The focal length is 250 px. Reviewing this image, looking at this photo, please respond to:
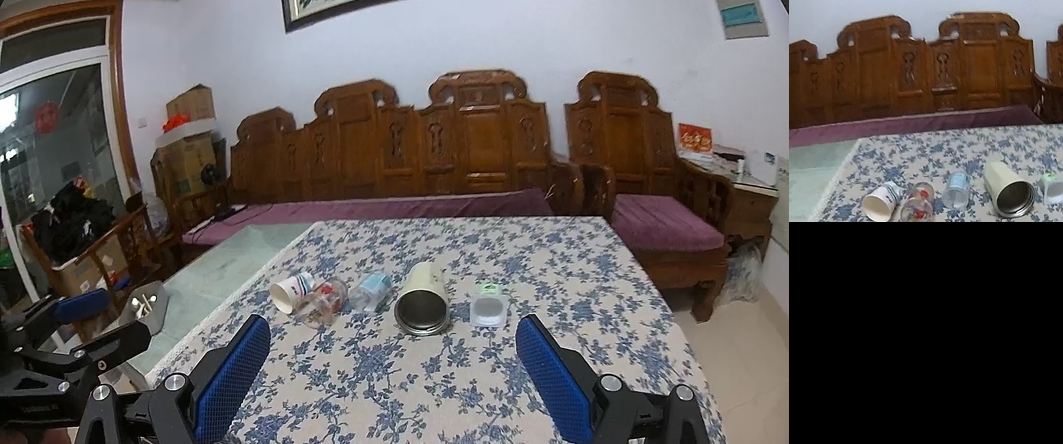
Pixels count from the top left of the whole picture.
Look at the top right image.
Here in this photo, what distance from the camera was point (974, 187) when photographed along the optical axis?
0.601 metres

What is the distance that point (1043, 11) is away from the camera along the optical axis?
152.3 centimetres

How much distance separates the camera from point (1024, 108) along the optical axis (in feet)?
4.922

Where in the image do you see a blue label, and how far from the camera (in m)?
(959, 181), 0.546 m

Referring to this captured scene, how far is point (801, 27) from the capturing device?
1.717 m

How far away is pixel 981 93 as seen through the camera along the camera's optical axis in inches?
63.09

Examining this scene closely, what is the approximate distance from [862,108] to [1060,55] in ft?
4.615

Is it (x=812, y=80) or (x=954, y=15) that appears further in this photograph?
(x=812, y=80)

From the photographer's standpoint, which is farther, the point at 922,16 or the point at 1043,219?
the point at 922,16

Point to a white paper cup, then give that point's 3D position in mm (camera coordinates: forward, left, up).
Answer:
[882, 203], at (505, 98, -192)

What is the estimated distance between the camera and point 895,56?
1661mm

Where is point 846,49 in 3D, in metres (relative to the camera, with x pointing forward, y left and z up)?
(1.693, 0.571, 0.447)

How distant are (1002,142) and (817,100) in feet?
4.650

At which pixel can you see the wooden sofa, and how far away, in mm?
(935, 78), 1642 mm

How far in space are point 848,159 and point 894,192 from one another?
0.350 metres

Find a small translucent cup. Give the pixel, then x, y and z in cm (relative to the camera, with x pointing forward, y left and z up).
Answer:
[1053, 188], at (48.9, -28.5, -17.0)

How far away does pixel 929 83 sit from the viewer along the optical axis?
164.8 centimetres

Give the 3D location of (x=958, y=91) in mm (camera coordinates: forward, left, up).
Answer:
(1617, -208, 125)

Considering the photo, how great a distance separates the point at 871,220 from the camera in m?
0.526

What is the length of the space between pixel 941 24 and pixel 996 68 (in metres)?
0.466

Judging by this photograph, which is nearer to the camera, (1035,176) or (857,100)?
(1035,176)
